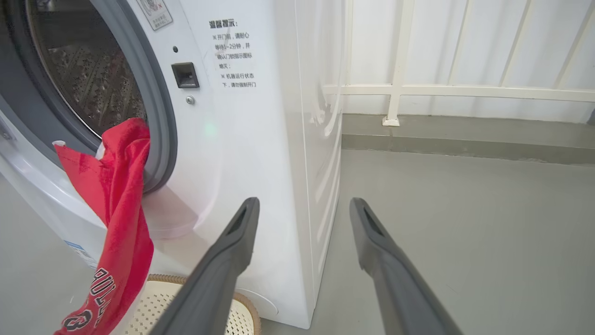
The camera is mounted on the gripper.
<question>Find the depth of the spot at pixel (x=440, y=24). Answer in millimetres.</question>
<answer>The spot at pixel (x=440, y=24) sits about 861 mm away.</answer>
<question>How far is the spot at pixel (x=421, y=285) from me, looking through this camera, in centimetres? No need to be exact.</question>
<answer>It's 6 cm away.</answer>
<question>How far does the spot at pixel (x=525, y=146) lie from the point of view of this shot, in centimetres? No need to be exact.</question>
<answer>85 cm, roughly.</answer>
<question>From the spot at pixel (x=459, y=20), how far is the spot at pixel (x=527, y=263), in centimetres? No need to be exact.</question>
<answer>Roughly 88 cm in a straight line.</answer>
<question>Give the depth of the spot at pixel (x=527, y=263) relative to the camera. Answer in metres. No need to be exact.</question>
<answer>The depth is 0.53 m.</answer>
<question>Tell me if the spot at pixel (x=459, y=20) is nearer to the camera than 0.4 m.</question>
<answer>No.</answer>
